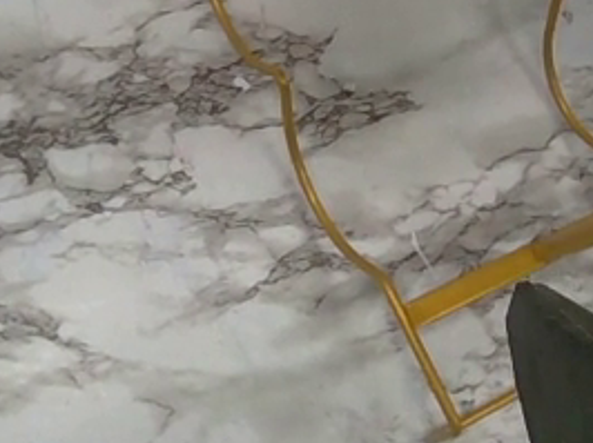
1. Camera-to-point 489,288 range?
38.0 cm
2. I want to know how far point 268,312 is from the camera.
40.7 cm
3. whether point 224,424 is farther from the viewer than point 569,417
yes
